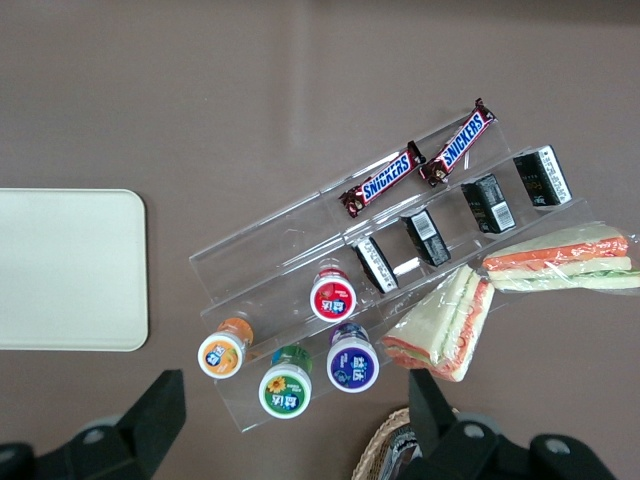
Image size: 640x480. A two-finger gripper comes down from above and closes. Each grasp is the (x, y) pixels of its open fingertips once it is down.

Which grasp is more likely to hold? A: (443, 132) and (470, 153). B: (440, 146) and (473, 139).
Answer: A

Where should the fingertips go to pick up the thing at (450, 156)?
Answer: [[442, 134], [467, 156]]

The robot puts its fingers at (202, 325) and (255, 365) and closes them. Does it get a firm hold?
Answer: Yes

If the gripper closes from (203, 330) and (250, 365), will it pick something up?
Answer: Yes

